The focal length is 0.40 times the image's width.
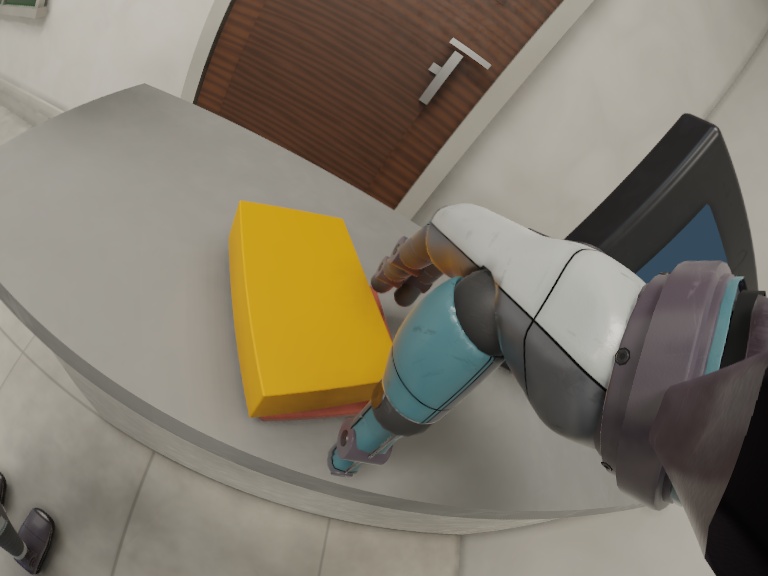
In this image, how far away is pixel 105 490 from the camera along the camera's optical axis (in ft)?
1.594

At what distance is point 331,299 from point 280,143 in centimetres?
101.6

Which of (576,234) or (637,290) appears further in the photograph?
(576,234)

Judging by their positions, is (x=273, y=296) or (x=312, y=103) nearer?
(x=273, y=296)

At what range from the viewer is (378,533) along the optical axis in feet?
2.814

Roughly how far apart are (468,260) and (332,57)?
1.017 m

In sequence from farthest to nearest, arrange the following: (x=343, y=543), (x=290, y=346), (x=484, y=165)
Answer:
(x=484, y=165), (x=343, y=543), (x=290, y=346)

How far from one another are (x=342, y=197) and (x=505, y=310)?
1.245ft

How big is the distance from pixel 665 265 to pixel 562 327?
0.986 ft

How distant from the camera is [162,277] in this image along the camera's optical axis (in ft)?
0.672

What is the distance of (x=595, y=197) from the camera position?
104.3cm

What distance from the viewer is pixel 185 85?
837mm

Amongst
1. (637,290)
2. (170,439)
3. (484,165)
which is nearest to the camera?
(637,290)

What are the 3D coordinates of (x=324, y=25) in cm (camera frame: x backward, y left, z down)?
(-71.8, 18.7, -82.5)

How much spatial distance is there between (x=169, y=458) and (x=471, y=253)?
1.025 metres

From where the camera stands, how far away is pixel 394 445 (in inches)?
9.04

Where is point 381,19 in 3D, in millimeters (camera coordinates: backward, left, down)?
(-697, 8, -818)

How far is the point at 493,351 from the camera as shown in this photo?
0.312 ft

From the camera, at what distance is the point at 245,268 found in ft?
0.622

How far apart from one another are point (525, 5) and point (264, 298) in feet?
3.573

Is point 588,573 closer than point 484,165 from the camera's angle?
Yes

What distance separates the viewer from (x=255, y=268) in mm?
194

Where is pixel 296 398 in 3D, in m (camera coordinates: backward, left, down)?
(-0.166, 0.050, 0.063)
